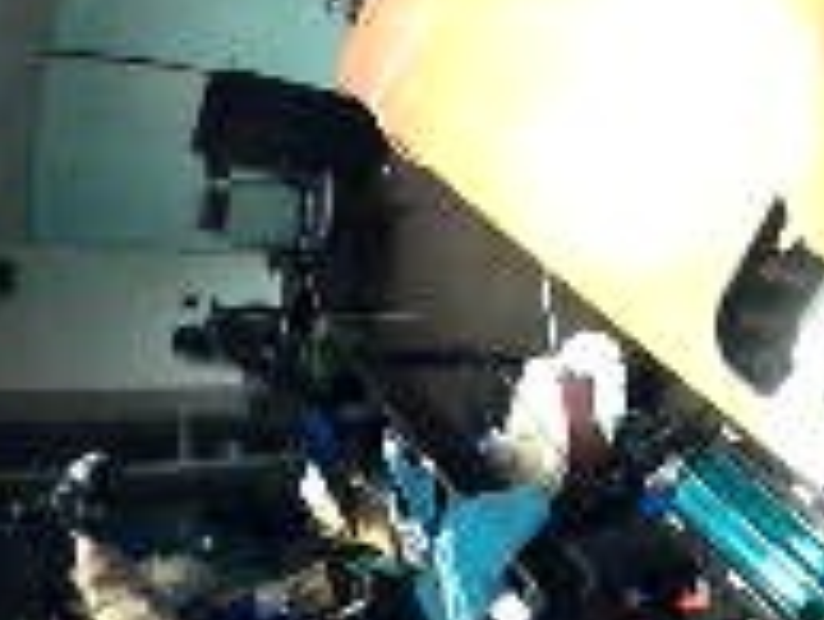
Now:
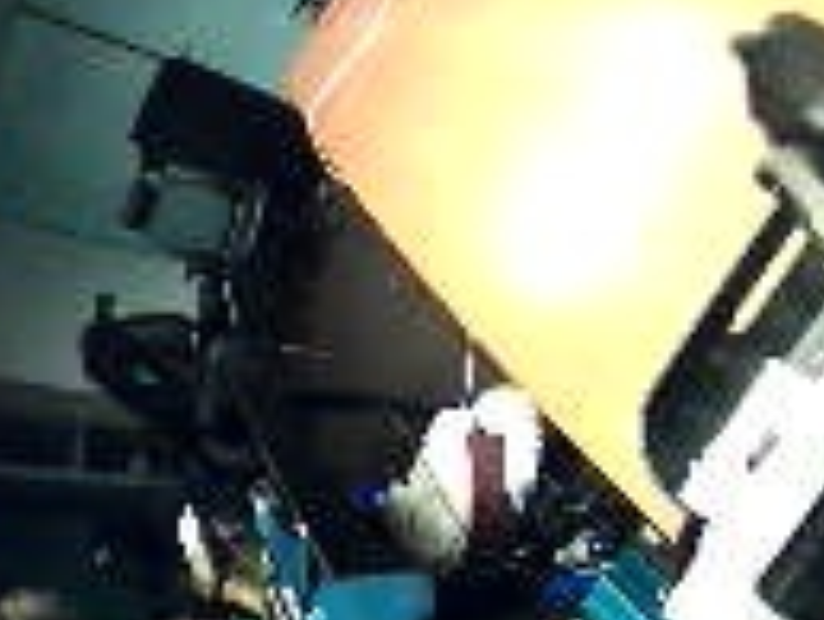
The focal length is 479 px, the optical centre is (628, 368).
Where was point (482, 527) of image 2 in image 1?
[579, 456]
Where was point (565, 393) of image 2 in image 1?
[646, 316]
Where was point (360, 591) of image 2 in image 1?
[487, 504]
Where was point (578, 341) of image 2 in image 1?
[654, 274]
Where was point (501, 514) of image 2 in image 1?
[595, 443]
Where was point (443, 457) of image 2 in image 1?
[539, 400]
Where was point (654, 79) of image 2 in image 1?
[696, 38]
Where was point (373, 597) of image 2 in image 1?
[500, 508]
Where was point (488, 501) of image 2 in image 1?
[582, 433]
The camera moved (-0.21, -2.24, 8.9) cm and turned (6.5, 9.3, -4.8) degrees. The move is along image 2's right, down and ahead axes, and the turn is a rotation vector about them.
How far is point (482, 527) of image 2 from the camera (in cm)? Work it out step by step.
Same point in image 1: (579, 456)
Lens distortion: too large to triangulate
Depth by eye ~ 111.1 cm
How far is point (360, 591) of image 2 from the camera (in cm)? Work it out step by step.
Same point in image 1: (487, 504)
Lens distortion: too large to triangulate
Depth by eye ~ 47.6 cm
